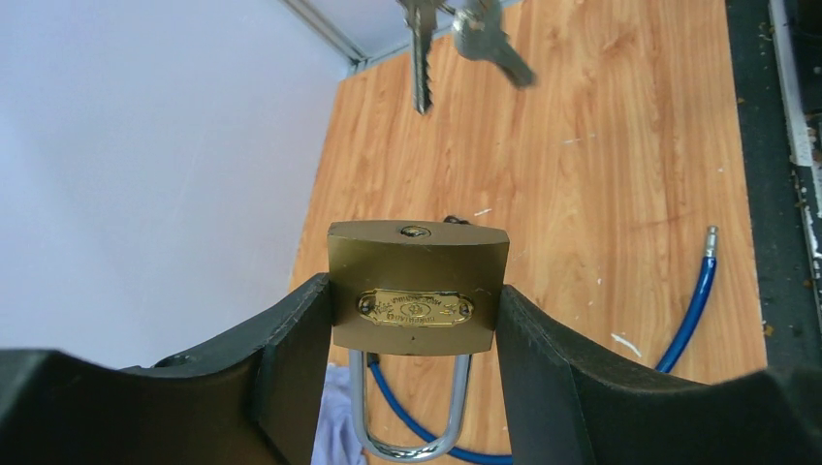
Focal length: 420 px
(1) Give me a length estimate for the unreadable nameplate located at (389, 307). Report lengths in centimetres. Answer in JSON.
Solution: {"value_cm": 3.6}
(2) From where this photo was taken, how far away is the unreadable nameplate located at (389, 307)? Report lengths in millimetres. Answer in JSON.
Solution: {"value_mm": 131}
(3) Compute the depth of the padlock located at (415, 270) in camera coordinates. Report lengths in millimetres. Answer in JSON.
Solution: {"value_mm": 127}
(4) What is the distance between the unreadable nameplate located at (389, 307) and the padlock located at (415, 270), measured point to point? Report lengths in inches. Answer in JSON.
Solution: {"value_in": 0.6}
